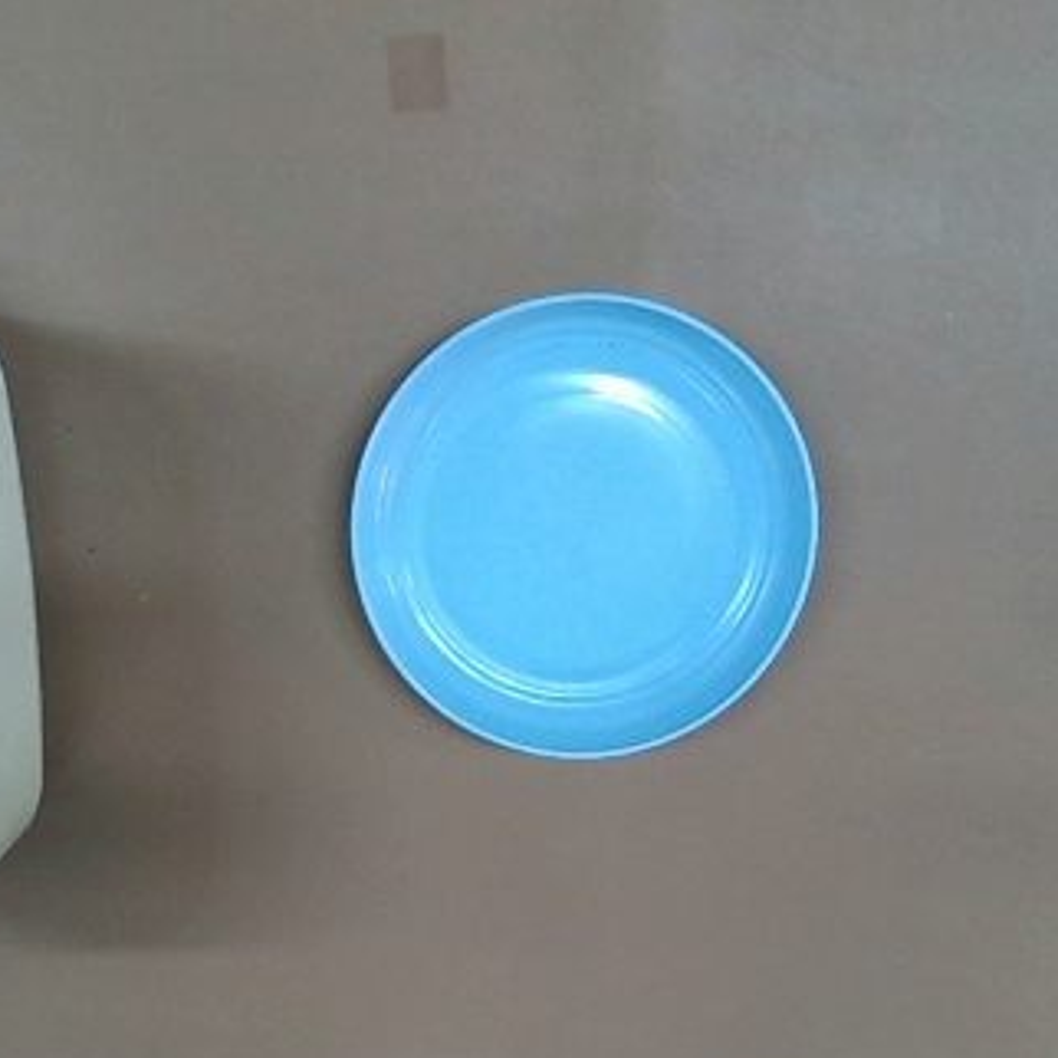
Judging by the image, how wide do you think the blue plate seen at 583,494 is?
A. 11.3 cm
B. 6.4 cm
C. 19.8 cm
C. 19.8 cm
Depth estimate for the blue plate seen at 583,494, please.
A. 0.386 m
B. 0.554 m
B. 0.554 m
